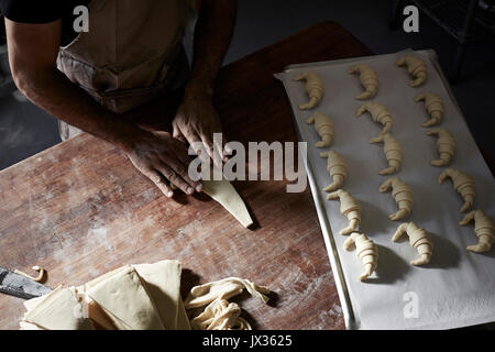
How far from the triangle of dough at 125,300 is the rolled croissant dough at 228,199?
A) 0.38 metres B) 0.23 metres C) 0.14 metres D) 0.08 metres
A
Checking: how far is the rolled croissant dough at 228,199 from my camera right now?
A) 1.87 metres B) 0.82 metres C) 1.24 metres
A
Please report the distance between the lens and the raw croissant at 364,252.
A) 2.50 metres B) 1.25 metres C) 1.77 metres
C
